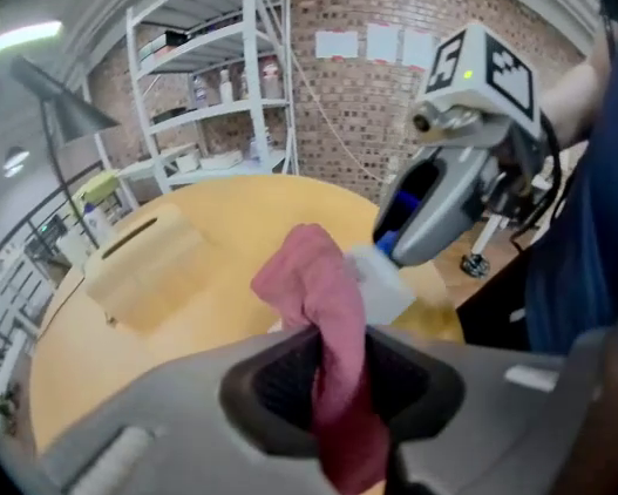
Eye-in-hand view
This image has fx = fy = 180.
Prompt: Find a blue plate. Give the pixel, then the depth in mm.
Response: Not in this picture

Prompt: Need depth of the surface at (232, 293) from the camera.
Response: 258 millimetres

